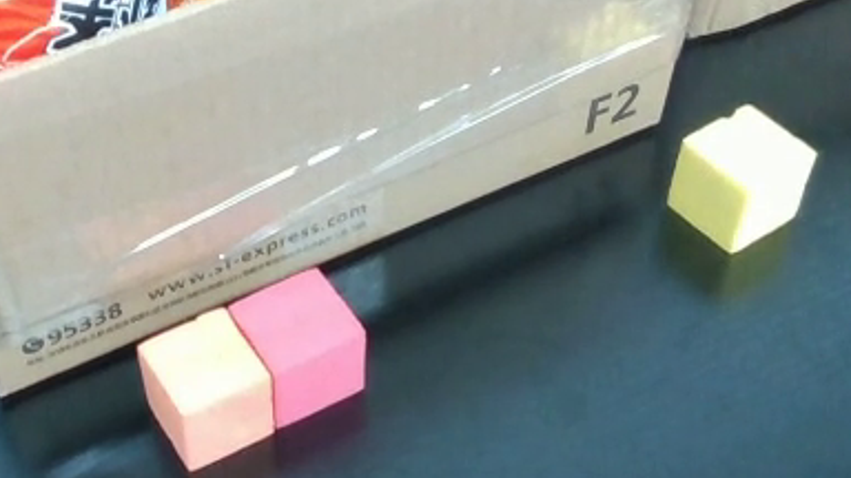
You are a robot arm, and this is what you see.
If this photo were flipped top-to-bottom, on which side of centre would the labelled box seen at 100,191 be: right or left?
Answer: left
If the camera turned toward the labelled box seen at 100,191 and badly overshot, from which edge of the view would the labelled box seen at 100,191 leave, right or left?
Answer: right
